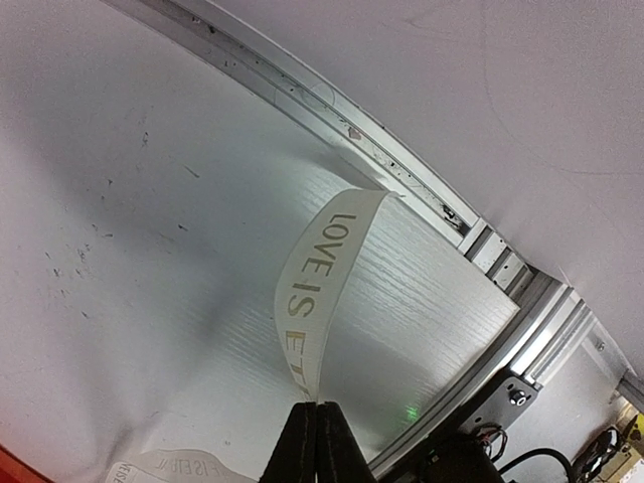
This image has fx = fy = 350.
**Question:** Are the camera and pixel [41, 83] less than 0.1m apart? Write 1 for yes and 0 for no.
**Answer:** 0

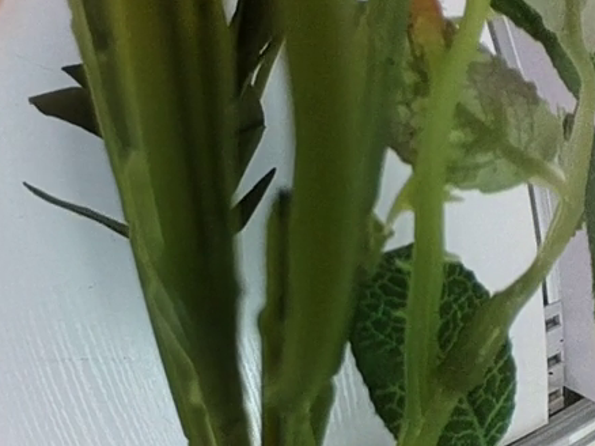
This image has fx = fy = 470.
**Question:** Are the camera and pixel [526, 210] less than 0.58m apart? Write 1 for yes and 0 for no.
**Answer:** 1

